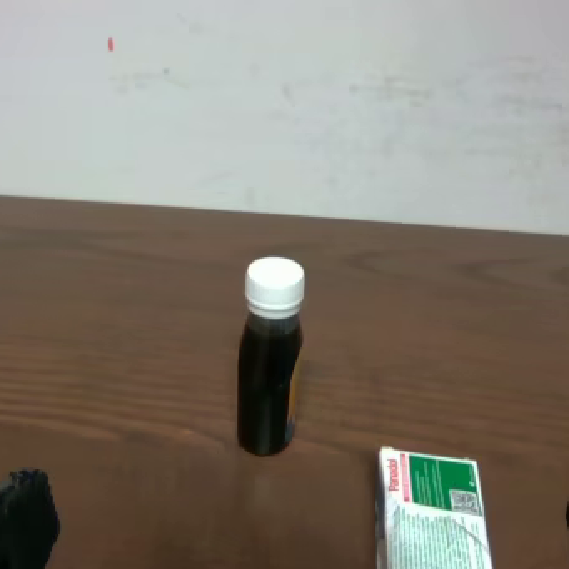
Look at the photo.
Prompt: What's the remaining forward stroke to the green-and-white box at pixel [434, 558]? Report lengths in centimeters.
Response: Roughly 9.1 cm.

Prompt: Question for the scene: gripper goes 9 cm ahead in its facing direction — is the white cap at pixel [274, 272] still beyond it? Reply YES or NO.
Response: YES

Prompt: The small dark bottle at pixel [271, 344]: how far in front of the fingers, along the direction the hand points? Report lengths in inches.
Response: Looks like 6.7 in.

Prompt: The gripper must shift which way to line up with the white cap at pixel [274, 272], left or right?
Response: My answer: left.

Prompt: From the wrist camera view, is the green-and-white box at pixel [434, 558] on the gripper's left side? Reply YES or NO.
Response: NO

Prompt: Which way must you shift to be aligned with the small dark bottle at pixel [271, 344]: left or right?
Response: Easy: left.

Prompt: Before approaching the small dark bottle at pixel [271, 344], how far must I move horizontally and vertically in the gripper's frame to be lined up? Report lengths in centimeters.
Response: Shift 1.4 cm to the left and 7.1 cm down.

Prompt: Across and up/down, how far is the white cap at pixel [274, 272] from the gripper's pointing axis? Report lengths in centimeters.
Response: Aligning the claw with the white cap at pixel [274, 272] in the tool frame takes 1.2 cm to the left and 3.5 cm down.

